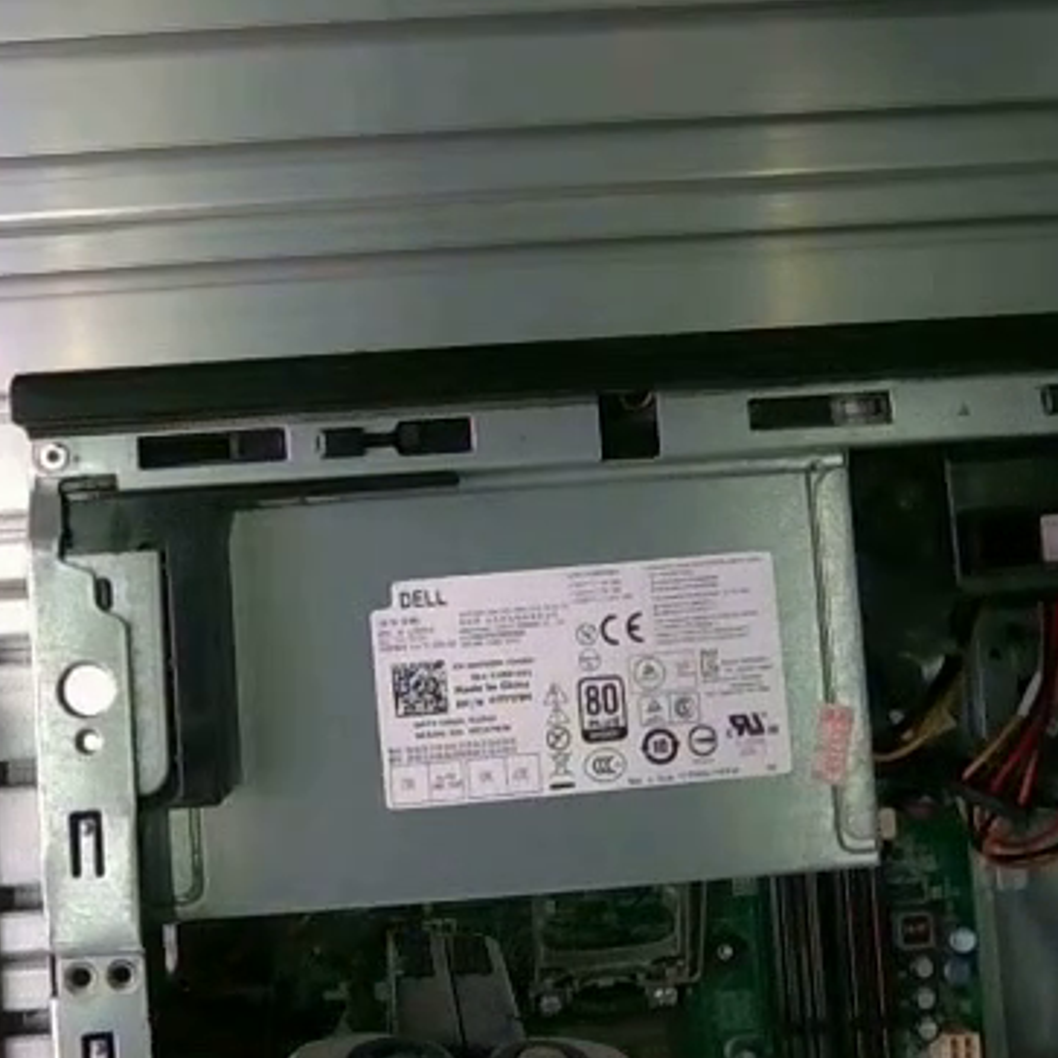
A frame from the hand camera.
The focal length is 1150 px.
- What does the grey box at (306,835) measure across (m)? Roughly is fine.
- 0.08 m
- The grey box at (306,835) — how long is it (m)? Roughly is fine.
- 0.12 m
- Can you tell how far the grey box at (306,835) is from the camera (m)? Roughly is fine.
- 0.21 m
